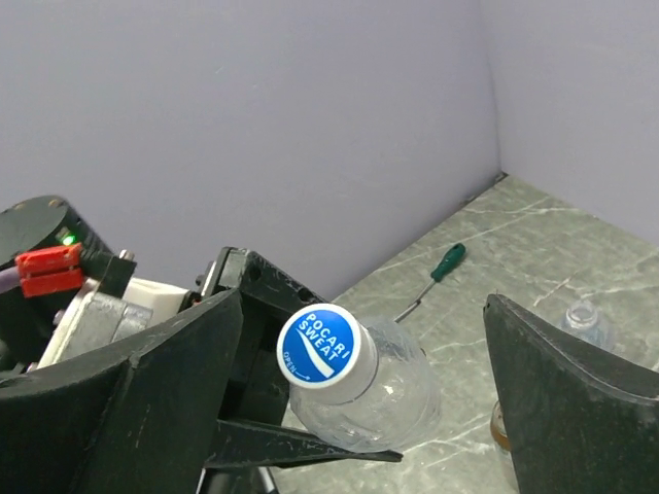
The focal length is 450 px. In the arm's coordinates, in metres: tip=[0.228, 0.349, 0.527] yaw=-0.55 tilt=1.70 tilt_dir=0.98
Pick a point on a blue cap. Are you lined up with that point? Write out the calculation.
Blue cap: at (319, 339)
Where the gripper would land if lowered straight down: (405, 384)
Offset right in the image ~ -0.016 m
Offset up in the image ~ -0.008 m, ignoring height (the point only appears above the landing spot because of the viewpoint)
Image right, in the arm's axes = (cos(yaw), sin(yaw)) = (cos(-0.55), sin(-0.55)) = (0.853, -0.523)
Image up, in the arm's axes = (-sin(yaw), cos(yaw)) = (0.523, 0.853)
Move = offset right * image right + offset up * image up = -0.016 * (0.853, -0.523) + (-0.008) * (0.523, 0.853) = (-0.018, 0.002) m
Target = tip + move = (0.228, 0.349) + (-0.018, 0.002) = (0.210, 0.351) m
Length of the move = sqrt((-0.018)**2 + 0.002**2) = 0.018 m
Lined up (within 0.02 m)? 0.018 < 0.02, so yes
